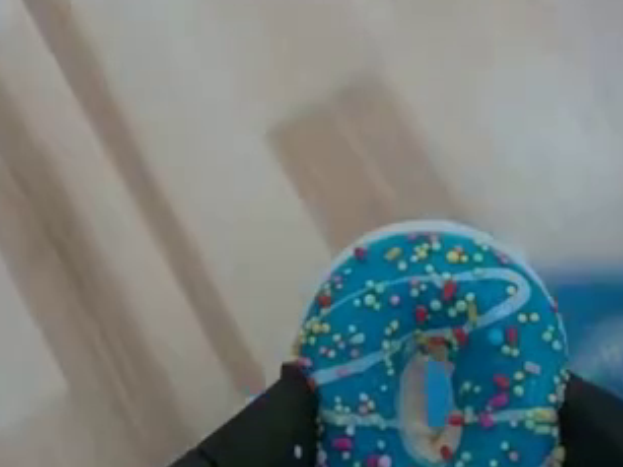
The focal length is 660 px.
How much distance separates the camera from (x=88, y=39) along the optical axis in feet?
0.69

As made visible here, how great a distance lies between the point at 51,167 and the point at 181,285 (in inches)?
2.13

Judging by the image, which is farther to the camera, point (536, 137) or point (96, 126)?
point (96, 126)

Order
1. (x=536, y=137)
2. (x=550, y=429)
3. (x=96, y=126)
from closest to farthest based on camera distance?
(x=550, y=429) < (x=536, y=137) < (x=96, y=126)

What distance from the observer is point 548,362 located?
8.9cm

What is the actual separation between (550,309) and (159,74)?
149mm

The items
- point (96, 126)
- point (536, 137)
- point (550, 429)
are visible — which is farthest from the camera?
point (96, 126)

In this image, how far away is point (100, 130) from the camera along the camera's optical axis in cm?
20.4

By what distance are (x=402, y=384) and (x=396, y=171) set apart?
4.12 inches

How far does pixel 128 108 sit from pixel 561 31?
0.422 ft

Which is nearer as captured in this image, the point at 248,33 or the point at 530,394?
the point at 530,394

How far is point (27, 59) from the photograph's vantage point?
0.694 feet

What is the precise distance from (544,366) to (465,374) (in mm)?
11

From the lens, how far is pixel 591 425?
79 mm

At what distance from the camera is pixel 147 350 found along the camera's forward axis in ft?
0.63

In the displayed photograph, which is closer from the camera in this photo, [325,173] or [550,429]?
[550,429]

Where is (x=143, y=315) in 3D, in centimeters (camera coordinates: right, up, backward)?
(-4.8, -2.4, -19.3)

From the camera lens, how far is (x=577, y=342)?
0.16 metres

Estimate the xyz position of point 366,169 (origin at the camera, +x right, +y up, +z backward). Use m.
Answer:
(0.016, 0.018, -0.190)

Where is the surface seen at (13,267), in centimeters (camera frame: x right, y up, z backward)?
(-8.8, -1.0, -20.2)

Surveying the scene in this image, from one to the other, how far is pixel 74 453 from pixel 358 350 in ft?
0.43

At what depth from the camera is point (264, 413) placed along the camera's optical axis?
8.5 cm

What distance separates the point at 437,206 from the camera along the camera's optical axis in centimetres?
18.5
